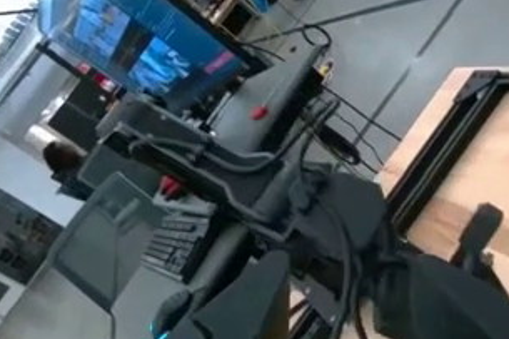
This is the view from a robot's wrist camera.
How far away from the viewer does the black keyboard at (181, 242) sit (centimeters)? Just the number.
127.2
